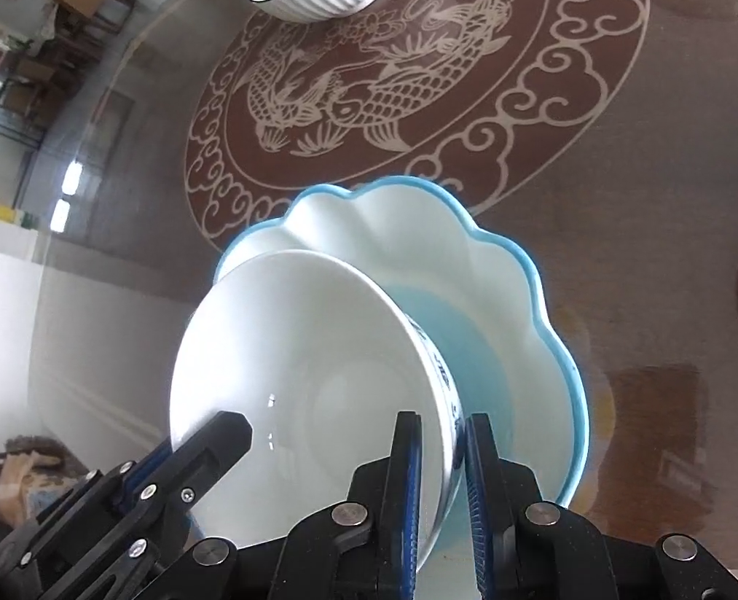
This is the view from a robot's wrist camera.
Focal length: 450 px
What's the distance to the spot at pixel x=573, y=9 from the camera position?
0.176 metres from the camera.
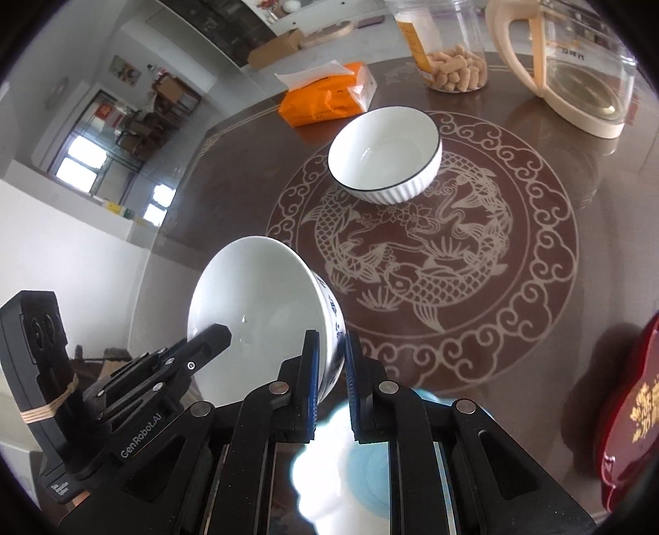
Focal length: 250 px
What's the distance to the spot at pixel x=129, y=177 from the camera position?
3.574 metres from the camera.
